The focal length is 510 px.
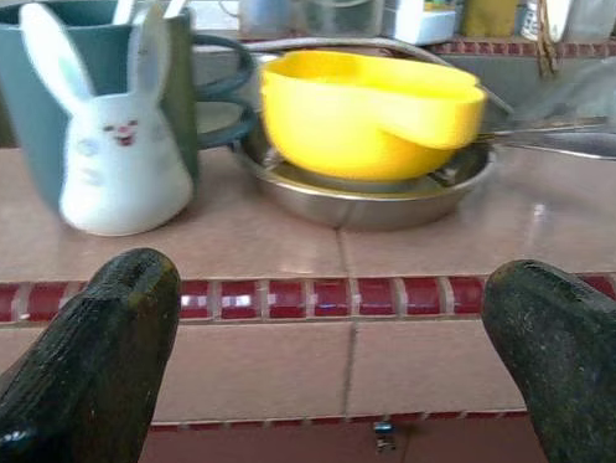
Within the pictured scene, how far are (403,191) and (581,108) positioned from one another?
0.51 metres

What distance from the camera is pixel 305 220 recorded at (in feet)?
0.84

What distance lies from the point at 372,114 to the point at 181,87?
84 millimetres

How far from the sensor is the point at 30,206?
263 mm

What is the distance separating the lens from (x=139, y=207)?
0.23 metres

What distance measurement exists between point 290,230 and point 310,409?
0.09 metres

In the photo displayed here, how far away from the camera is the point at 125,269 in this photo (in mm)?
85

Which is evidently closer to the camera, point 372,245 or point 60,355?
point 60,355

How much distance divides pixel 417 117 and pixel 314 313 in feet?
0.29

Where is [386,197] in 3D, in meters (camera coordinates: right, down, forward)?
(0.035, -0.015, 0.228)

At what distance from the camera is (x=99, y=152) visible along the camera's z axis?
0.20 metres

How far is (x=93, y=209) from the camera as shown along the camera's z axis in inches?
8.62

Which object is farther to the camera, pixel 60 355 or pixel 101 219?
pixel 101 219

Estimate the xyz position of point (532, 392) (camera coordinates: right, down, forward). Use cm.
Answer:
(3.8, 2.7, 8.4)

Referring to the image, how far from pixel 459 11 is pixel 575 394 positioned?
0.72 m

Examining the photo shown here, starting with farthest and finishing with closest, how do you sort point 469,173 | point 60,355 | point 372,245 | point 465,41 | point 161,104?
point 465,41 > point 469,173 > point 372,245 > point 161,104 > point 60,355

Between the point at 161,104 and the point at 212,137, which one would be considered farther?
the point at 212,137

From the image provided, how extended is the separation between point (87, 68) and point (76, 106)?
0.01m

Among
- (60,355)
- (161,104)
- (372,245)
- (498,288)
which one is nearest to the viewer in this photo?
(60,355)

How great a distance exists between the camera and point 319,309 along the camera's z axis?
0.680 ft

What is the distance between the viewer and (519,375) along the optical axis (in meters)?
0.09

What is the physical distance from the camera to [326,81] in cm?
30.9

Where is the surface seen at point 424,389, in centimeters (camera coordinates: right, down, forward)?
(5.5, 7.4, 23.6)
